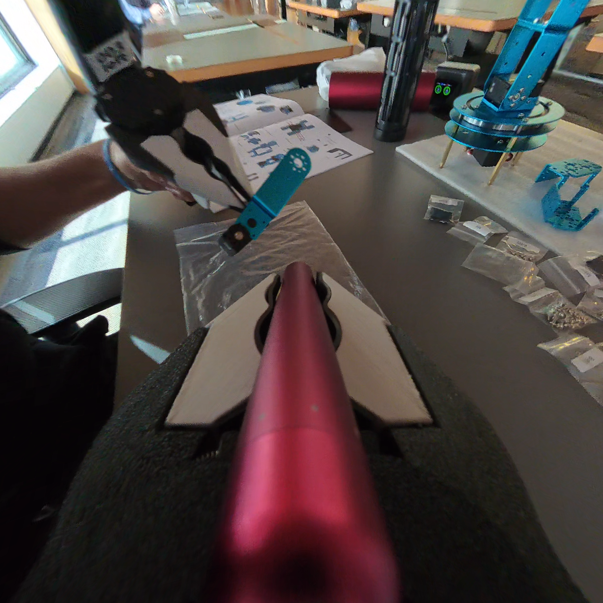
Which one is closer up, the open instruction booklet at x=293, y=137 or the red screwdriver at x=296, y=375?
red screwdriver
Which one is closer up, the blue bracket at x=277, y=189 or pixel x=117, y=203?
blue bracket at x=277, y=189
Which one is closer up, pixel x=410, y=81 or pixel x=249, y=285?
pixel x=249, y=285
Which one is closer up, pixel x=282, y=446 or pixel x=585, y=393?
pixel x=282, y=446
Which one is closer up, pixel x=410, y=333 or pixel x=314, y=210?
pixel x=410, y=333
